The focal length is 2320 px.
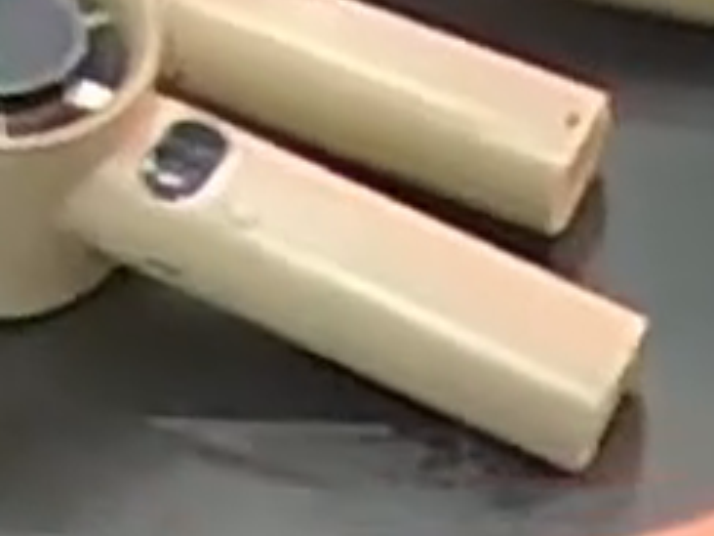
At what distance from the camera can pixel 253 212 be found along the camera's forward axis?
436 millimetres

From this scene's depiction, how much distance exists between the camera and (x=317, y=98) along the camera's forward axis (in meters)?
0.474

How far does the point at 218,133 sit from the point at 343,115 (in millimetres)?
36

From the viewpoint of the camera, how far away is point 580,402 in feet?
1.385

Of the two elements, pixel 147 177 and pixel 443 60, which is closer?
pixel 147 177

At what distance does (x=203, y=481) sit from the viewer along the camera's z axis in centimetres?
44.4

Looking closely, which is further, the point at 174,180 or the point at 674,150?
the point at 674,150

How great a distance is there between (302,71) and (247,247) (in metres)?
0.055

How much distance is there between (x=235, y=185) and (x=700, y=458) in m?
0.160

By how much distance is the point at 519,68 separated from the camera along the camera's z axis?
47.6 centimetres

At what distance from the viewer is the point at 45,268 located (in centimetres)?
45.1

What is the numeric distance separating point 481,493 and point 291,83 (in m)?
0.096

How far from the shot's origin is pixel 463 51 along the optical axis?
48.0 cm

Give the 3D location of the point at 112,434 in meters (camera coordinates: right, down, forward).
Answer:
(-0.047, 0.032, 0.454)

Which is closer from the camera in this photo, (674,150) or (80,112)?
(80,112)

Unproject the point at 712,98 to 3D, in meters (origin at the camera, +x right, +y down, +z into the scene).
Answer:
(0.076, -0.037, 0.495)

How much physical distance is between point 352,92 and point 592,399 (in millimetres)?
91

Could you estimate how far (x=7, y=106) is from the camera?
0.430 m

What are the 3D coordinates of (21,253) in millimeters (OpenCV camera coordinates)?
(-63, -3, 448)

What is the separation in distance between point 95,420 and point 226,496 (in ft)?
0.107

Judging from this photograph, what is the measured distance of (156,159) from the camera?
437mm
